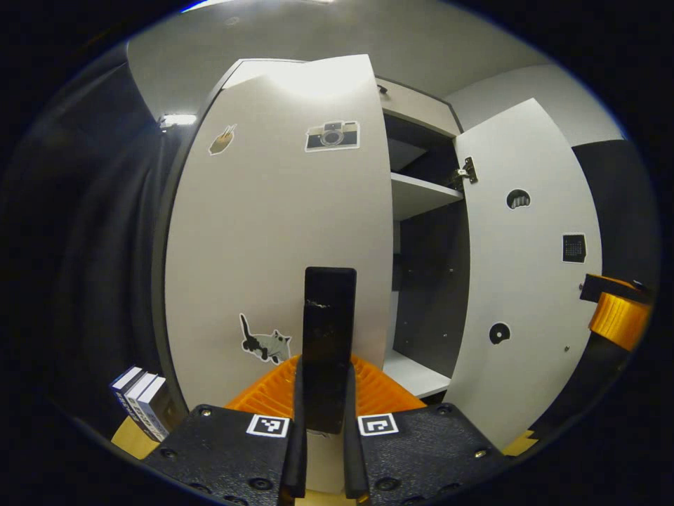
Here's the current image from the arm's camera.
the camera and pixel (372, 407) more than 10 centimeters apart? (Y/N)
N.
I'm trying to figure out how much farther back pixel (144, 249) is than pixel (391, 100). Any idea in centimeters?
About 8.3 centimeters.
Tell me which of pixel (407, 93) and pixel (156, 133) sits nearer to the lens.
Pixel (407, 93), by the look of it.
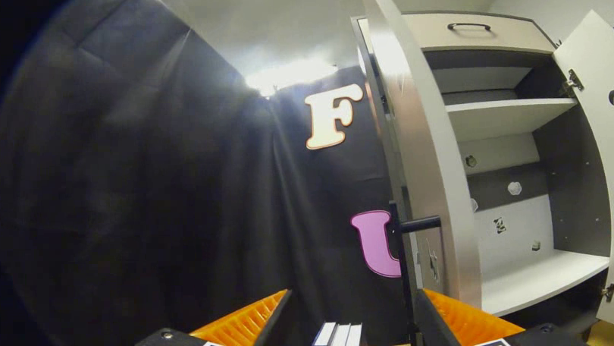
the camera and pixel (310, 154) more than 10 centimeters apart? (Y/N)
Y.
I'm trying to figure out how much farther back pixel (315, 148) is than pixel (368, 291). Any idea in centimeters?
About 5.9 centimeters.
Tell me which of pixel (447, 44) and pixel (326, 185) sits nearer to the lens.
Pixel (447, 44), by the look of it.
